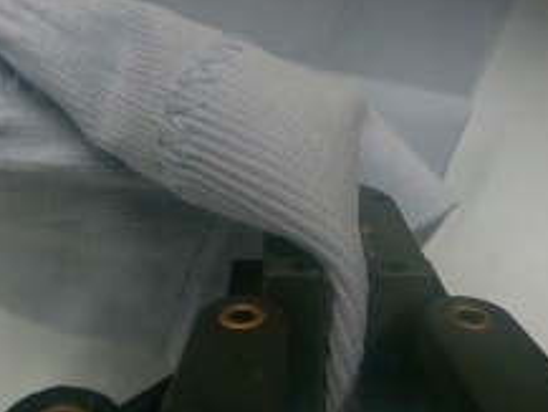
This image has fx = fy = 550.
Seen from the camera, point [372, 241] lies at a depth of 9 cm.
Depth-wise, point [470, 18] exceeds point [26, 34] by 12 cm.
Between point [99, 375] and point [215, 334], the one more in the foreground is point [215, 334].
Along the camera's viewing axis, point [516, 102] is 21 cm out.
Relative to the camera, point [54, 228] sits at a depth of 16 cm.
